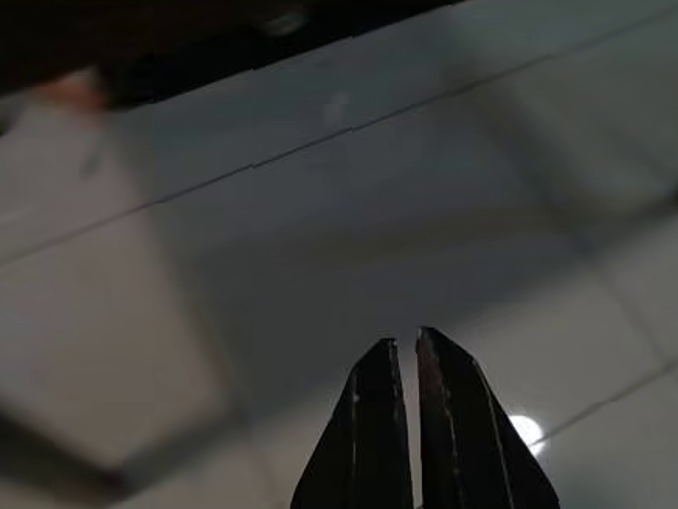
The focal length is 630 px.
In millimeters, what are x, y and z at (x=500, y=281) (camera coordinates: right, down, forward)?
(215, 37, 833)

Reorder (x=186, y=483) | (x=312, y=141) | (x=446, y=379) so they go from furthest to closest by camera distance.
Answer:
(x=312, y=141) > (x=186, y=483) > (x=446, y=379)

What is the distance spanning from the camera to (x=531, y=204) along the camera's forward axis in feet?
2.910

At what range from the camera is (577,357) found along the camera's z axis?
0.794m

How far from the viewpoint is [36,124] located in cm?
97.4

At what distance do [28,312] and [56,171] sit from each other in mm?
220

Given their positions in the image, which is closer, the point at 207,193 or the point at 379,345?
the point at 379,345

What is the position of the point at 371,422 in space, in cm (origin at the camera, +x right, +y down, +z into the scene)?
(0.4, 2.3, 8.4)

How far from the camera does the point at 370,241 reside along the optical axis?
2.795ft

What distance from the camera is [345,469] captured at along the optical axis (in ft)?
0.252

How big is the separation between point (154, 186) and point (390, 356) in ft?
2.854

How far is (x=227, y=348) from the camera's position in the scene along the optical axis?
2.671 feet

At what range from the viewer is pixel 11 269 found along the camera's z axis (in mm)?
859

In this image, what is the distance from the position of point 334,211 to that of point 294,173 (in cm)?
9.0

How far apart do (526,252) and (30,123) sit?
766mm

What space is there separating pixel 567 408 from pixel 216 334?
45.7 centimetres

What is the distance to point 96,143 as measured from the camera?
955 millimetres

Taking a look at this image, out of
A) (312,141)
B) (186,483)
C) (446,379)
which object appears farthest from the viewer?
(312,141)

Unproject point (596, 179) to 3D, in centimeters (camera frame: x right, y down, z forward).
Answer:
(37.7, -11.1, 91.3)

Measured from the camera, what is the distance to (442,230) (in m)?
0.862

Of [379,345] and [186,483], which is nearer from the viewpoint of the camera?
[379,345]

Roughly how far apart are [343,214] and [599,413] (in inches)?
16.77
